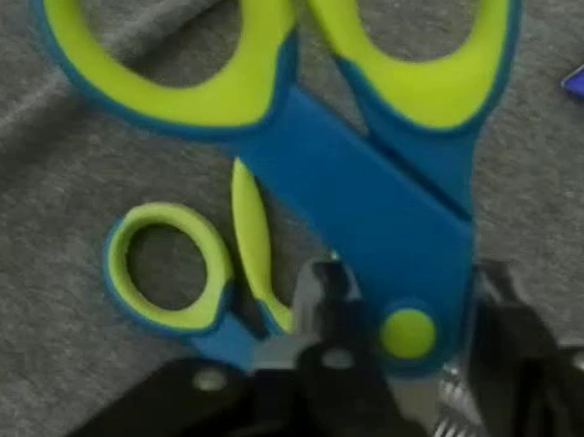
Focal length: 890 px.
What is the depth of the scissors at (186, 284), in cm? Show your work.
Actual span ≈ 3.8 cm
Endpoints: (163, 333), (214, 228)
Span in the image = sqrt((214 - 163)^2 + (333 - 228)^2) = 117 px
Depth = focal length * actual span / span in the image = 890 * 3.8 / 117 = 28.9 cm
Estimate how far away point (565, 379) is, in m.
0.12
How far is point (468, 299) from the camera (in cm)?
16.4
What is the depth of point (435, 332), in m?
0.16
